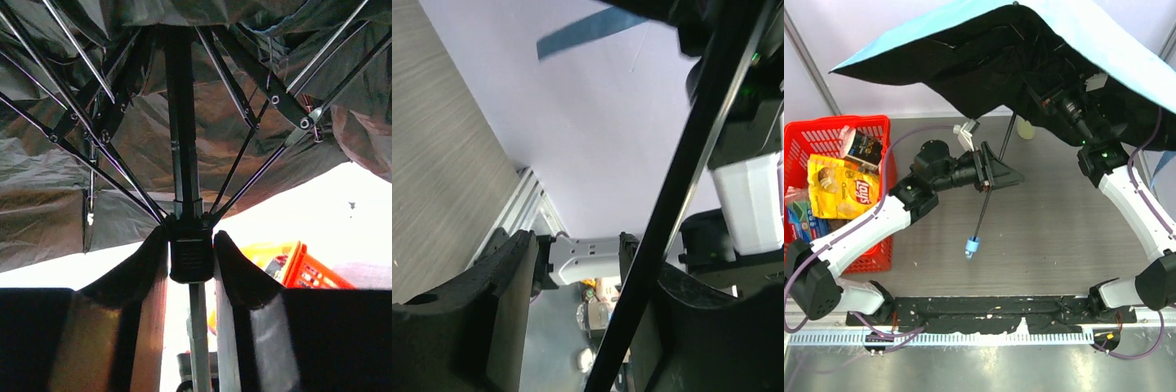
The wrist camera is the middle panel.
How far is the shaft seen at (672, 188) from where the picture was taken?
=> ~7.9 centimetres
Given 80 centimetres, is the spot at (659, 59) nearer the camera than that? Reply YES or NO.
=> YES
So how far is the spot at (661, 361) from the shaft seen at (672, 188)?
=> ~4.1 centimetres
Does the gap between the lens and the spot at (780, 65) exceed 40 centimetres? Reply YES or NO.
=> NO
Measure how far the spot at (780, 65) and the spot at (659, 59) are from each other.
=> ~41.3 centimetres
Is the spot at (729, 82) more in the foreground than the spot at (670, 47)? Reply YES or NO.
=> YES
